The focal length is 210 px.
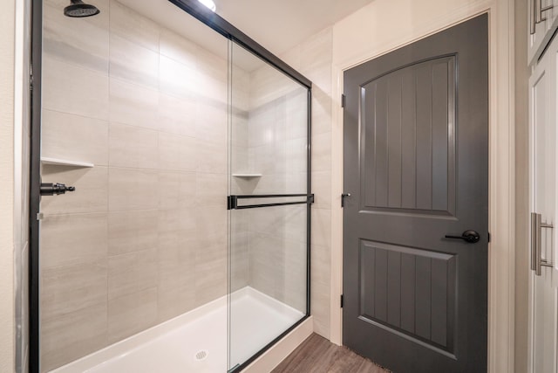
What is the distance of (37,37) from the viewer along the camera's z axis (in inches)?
26.8

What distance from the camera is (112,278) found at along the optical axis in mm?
1449

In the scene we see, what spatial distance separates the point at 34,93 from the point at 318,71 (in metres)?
1.70

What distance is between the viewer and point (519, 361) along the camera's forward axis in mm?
1034

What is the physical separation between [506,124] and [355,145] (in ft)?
2.51

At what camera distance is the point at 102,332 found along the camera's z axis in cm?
141

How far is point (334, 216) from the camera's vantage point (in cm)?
168

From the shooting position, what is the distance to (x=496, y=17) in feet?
3.55

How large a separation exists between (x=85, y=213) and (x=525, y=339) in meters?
2.47

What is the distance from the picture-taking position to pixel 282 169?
1.61 m

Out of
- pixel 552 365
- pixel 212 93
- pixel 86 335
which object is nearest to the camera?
pixel 552 365

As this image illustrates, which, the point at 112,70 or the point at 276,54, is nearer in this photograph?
the point at 112,70

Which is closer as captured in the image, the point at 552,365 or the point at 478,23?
the point at 552,365

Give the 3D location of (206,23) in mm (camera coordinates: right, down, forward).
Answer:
(-385, -862, 1134)

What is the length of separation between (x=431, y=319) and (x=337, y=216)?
81 centimetres

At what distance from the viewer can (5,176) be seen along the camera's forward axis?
46 centimetres

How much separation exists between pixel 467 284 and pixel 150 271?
205 cm

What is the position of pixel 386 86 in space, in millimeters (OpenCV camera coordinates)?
(717, -662, 1428)

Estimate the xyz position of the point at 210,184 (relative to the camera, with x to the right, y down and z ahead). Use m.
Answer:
(-0.63, -0.02, 1.99)

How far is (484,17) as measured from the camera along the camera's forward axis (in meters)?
1.12

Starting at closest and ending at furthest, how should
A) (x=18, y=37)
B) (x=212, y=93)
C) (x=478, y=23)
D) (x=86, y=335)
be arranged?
(x=18, y=37) → (x=478, y=23) → (x=86, y=335) → (x=212, y=93)

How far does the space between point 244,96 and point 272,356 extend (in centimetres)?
168
